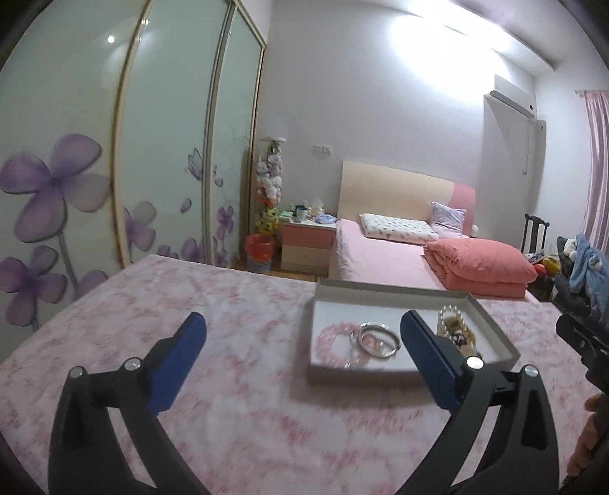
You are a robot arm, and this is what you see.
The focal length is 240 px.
measured depth of the shallow grey tray located at (493, 329) (feet) = 1.0
depth of pixel (471, 272) (feet) = 3.3
farther from lens, pixel (292, 171) or pixel (337, 374) = pixel (292, 171)
the shallow grey tray located at (493, 329) distance from pixel (471, 272) (feet) = 3.0
